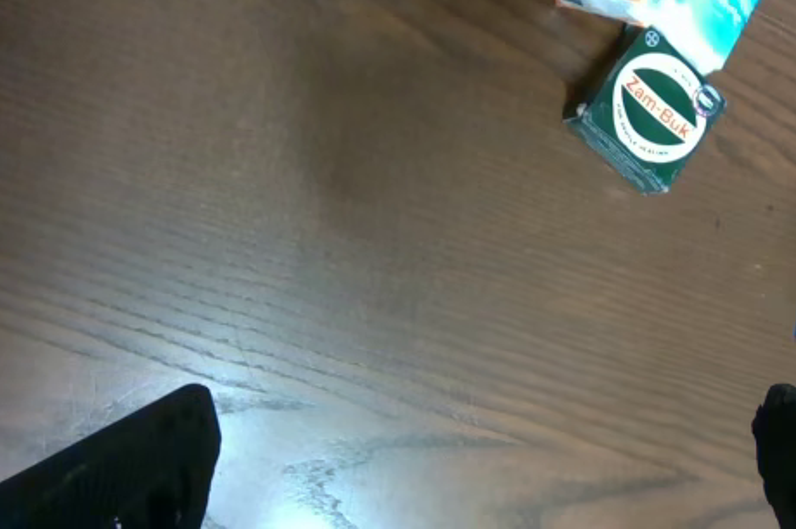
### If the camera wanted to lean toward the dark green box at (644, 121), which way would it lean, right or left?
right

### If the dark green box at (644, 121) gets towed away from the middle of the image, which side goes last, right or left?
left

